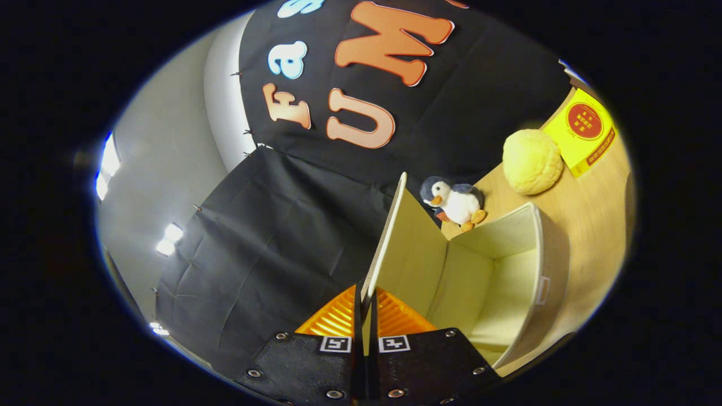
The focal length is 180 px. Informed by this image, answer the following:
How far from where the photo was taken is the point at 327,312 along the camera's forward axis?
10.0 centimetres

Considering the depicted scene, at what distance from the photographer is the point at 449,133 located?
0.566 m

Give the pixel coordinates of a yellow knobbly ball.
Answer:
(531, 161)

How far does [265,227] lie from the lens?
91.7cm

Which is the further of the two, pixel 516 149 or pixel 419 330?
pixel 516 149

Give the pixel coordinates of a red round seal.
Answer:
(586, 132)

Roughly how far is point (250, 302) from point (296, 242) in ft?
1.521

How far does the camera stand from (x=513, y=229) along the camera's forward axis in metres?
0.220

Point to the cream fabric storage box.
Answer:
(535,265)

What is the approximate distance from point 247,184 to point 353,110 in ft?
2.894

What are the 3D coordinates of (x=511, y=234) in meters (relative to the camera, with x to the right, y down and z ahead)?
(0.238, 0.046, 0.233)

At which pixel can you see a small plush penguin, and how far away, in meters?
(456,201), 0.495 meters

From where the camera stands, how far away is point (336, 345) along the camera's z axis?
0.199ft

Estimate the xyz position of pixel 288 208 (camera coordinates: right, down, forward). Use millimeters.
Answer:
(-446, -14, 995)

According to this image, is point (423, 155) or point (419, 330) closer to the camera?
point (419, 330)

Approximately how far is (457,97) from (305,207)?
94.3 centimetres

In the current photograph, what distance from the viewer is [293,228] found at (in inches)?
36.92

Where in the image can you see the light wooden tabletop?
(586, 226)

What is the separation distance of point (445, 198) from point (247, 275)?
97.6 centimetres

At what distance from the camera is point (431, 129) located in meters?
0.586

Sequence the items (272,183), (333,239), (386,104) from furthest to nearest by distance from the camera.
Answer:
(272,183)
(333,239)
(386,104)

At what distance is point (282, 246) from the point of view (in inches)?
34.64
